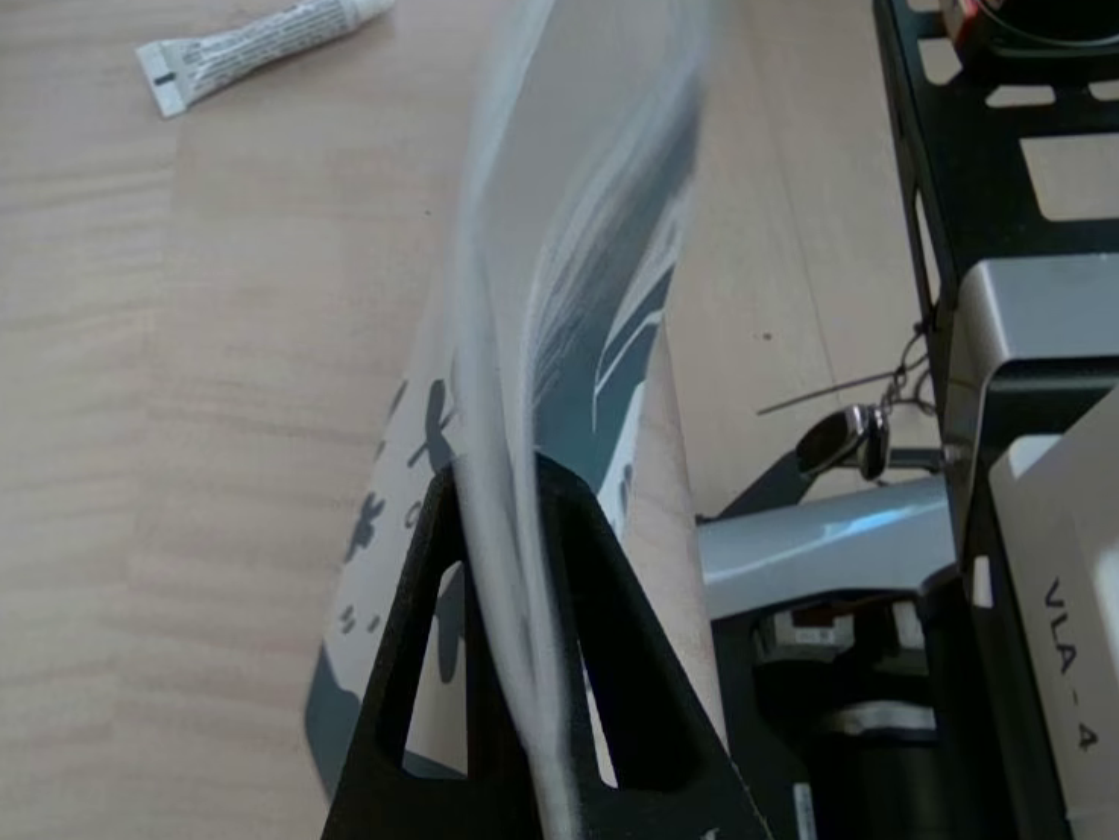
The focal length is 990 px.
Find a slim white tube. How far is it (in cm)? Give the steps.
Pixel: (193, 64)
Edge pixels: (151, 83), (391, 2)
Span in the image = sqrt((391 - 151)^2 + (83 - 2)^2) = 253 px
True span ≈ 7.3 cm
Distance from the camera = focal length * true span / span in the image = 990 * 7.3 / 253 = 28.6 cm
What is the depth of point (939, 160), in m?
0.461
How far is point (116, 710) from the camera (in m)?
0.208
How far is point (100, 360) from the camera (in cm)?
24.4
